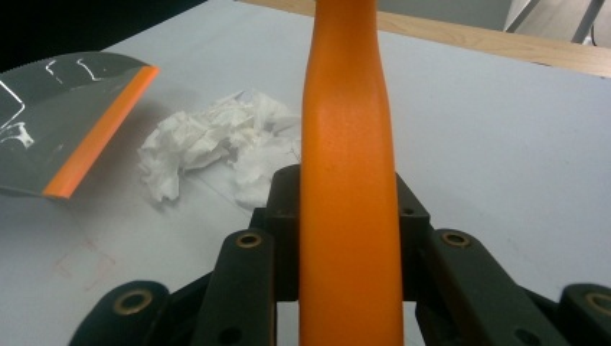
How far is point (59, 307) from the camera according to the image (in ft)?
0.662

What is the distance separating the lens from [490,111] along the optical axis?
27.1 centimetres

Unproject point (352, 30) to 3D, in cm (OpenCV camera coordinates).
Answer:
(1.3, -3.9, 8.7)

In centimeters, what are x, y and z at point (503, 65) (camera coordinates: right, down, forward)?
(20.0, -10.8, 31.3)

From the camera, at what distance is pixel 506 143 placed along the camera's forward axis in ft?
0.800

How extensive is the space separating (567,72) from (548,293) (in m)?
0.232

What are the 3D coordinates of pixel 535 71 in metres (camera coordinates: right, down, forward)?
(0.223, -0.098, 0.300)

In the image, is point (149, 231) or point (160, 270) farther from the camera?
point (149, 231)

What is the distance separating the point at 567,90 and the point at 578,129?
53 millimetres

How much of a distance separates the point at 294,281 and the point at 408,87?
0.281 m

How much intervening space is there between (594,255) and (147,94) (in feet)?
1.405

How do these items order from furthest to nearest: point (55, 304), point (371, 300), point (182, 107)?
point (182, 107) → point (55, 304) → point (371, 300)

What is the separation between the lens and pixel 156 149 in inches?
9.76

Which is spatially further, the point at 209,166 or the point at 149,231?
the point at 209,166

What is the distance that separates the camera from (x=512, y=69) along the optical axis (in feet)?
1.005

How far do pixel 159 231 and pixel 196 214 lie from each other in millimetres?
29

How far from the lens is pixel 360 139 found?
0.077 m

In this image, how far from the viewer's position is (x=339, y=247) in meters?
0.069

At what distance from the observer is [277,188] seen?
94mm

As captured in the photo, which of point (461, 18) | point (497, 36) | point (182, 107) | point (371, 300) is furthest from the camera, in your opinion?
point (461, 18)

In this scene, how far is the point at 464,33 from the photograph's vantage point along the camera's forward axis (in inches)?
16.05

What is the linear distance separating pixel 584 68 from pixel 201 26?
0.495 m

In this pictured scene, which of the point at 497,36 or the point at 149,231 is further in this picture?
the point at 497,36
